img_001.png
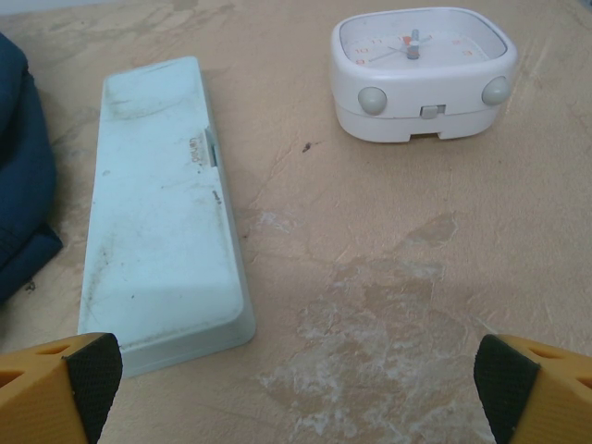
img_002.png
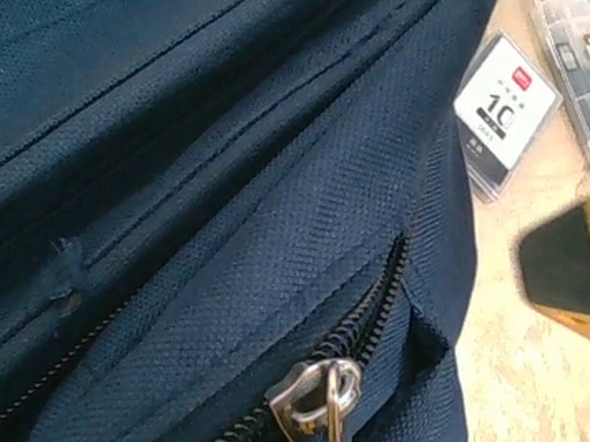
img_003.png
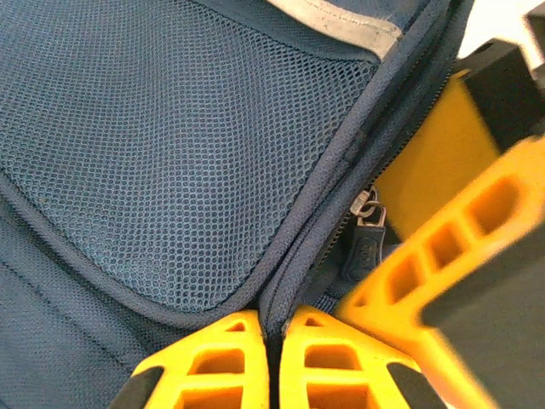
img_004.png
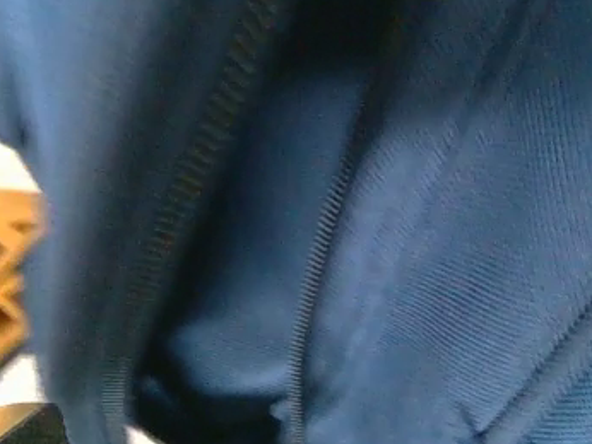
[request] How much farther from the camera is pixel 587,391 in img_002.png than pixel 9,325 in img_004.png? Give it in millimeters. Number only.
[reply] 81
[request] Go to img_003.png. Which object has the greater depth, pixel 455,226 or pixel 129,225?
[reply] pixel 129,225
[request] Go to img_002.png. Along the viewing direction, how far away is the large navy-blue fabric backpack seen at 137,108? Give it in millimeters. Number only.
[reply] 106
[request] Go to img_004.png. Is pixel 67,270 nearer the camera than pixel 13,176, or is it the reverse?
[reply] pixel 67,270
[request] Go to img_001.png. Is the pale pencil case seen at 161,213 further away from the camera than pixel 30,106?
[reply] No
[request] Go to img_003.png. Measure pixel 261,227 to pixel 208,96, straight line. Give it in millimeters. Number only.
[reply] 49
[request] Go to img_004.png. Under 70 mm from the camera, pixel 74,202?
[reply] No
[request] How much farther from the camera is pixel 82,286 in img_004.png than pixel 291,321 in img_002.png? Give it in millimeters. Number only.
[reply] 39
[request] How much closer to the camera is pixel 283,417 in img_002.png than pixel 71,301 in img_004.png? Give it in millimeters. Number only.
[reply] 46
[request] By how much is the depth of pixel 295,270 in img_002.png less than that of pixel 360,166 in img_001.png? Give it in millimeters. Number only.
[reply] 113
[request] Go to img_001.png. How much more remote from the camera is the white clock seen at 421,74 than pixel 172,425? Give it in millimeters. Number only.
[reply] 36
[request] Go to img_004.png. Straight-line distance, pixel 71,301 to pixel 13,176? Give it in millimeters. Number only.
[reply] 439
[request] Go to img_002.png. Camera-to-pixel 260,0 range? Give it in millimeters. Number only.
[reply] 114
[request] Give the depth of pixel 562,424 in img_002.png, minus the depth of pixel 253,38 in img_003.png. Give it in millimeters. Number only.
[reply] 207
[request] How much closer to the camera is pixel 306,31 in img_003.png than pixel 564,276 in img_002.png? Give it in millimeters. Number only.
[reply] 37
